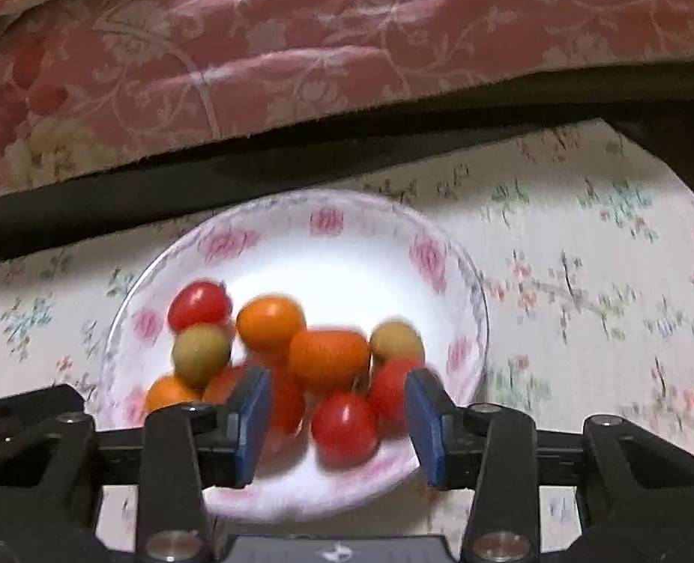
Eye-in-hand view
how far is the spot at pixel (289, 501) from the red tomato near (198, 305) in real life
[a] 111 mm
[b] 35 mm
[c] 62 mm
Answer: a
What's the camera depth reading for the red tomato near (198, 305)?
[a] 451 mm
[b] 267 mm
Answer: b
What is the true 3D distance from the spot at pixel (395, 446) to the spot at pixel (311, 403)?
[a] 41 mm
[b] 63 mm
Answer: a
